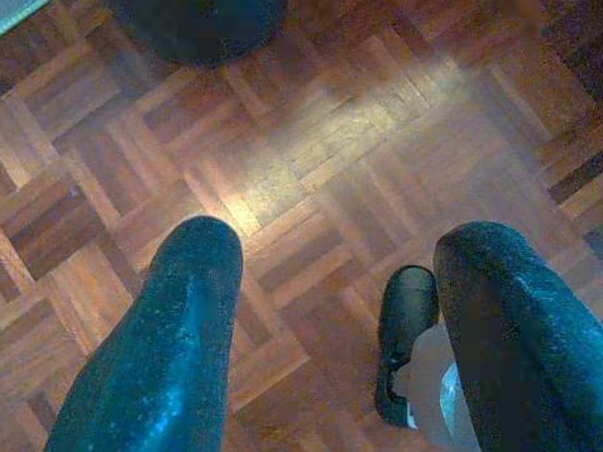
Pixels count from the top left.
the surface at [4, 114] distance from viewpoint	71.7 cm
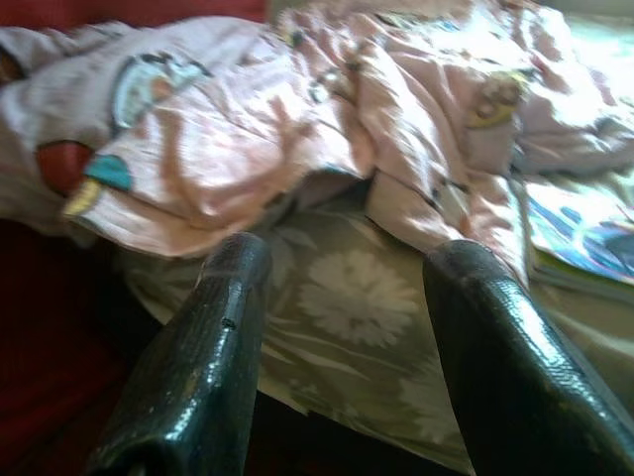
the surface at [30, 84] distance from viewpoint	42.0 cm
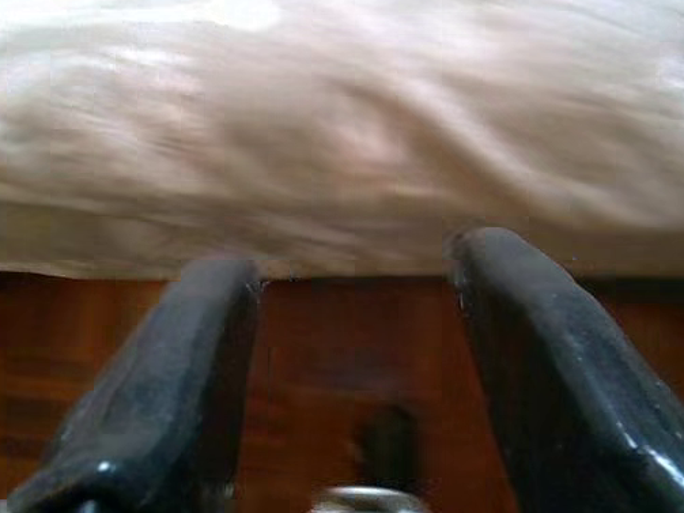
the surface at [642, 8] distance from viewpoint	24.3 cm
